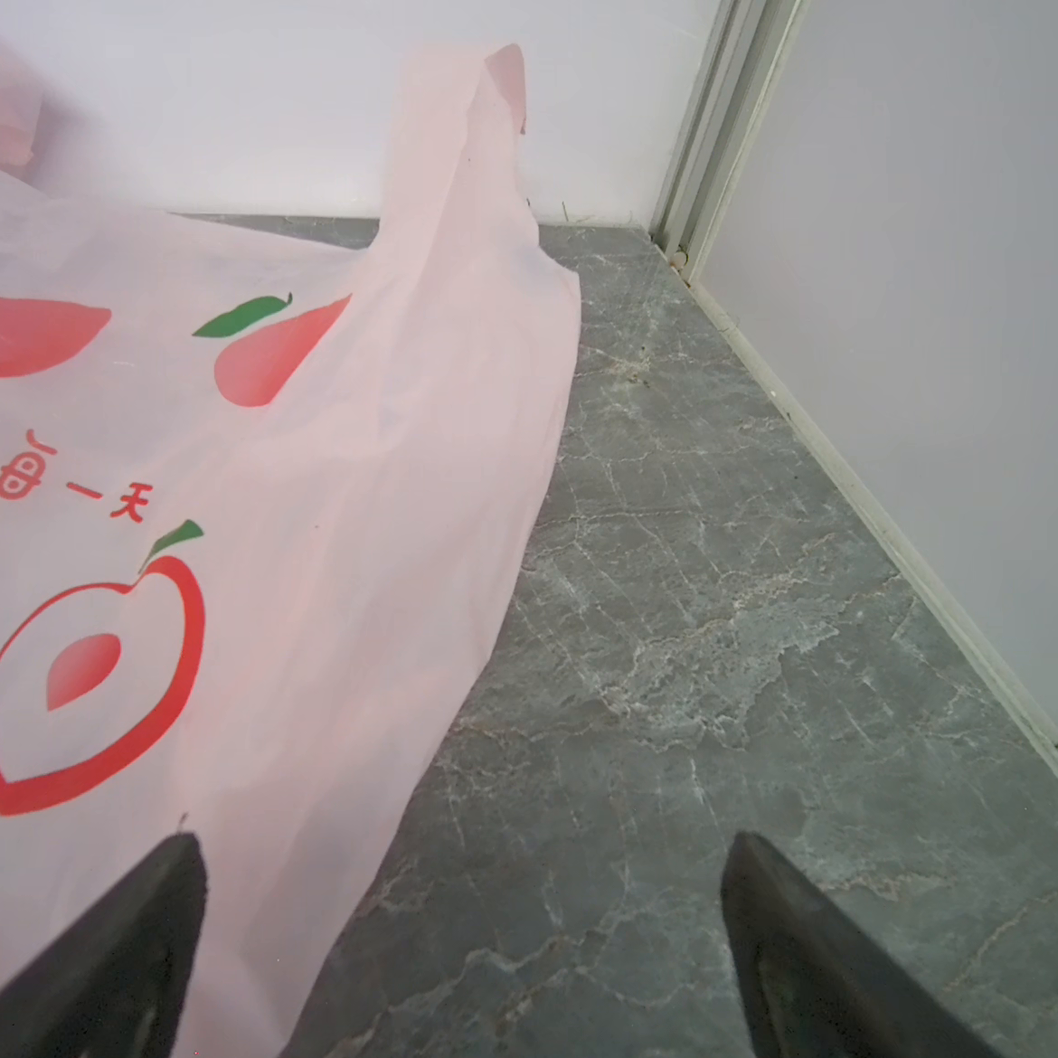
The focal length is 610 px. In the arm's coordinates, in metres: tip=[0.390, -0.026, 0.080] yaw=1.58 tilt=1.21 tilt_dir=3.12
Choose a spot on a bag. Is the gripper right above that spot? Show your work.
Bag: at (63, 499)
Where the gripper would land: (430, 959)
Offset right in the picture: about -0.121 m
Offset up in the picture: about 0.112 m
Picture right, in the arm's axes = (cos(yaw), sin(yaw)) = (cos(1.58), sin(1.58)) = (-0.009, 1.000)
Picture up, in the arm's axes = (-sin(yaw), cos(yaw)) = (-1.000, -0.009)
Move = offset right * picture right + offset up * picture up = -0.121 * (-0.009, 1.000) + 0.112 * (-1.000, -0.009) = (-0.111, -0.122) m
Goal = tip + move = (0.390, -0.026) + (-0.111, -0.122) = (0.279, -0.148) m
Length of the move = sqrt((-0.111)^2 + (-0.122)^2) = 0.165 m
Lined up (within 0.02 m)? 0.165 >= 0.02, so no
